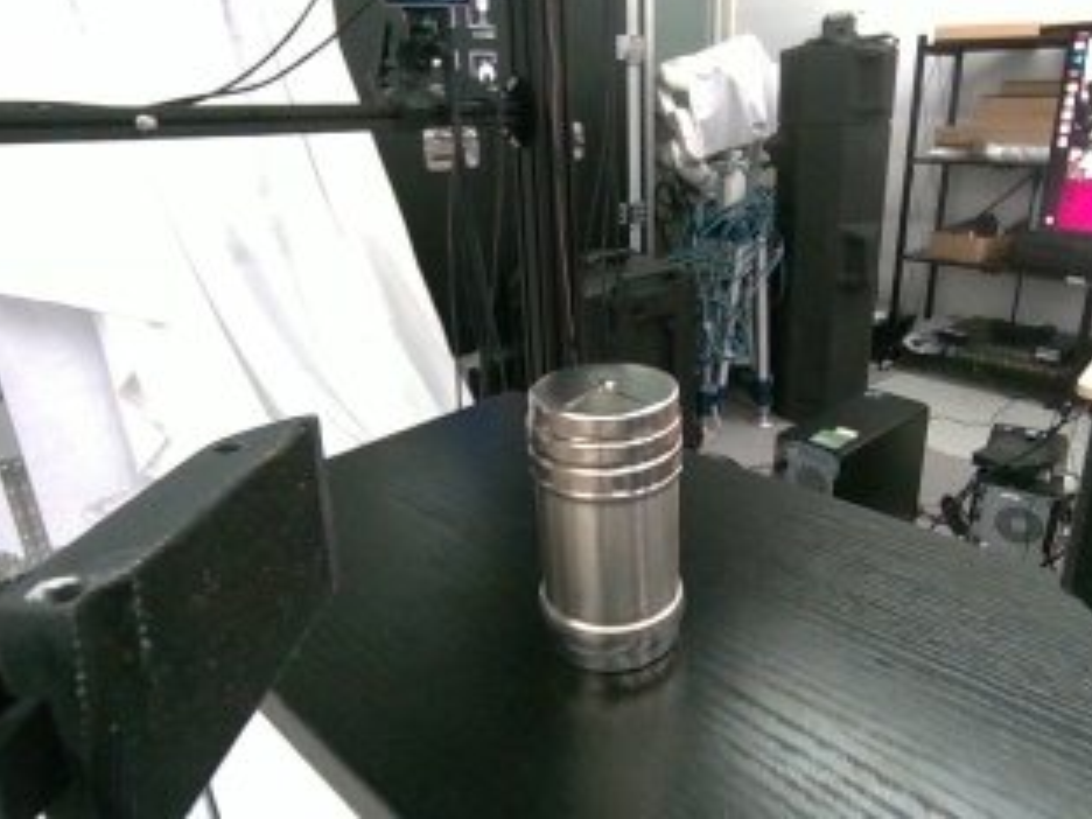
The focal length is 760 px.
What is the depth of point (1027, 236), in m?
2.676
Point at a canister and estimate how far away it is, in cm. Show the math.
Location: (607, 512)
Opposite edges: (604, 365), (610, 673)
Span in the image = √((610 - 604)² + (673 - 365)²) = 308 px
Real span ≈ 8.6 cm
Depth = focal length × real span / span in the image = 760 × 8.6 / 308 = 21.2 cm
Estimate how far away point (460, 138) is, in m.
1.226
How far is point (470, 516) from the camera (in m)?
0.297
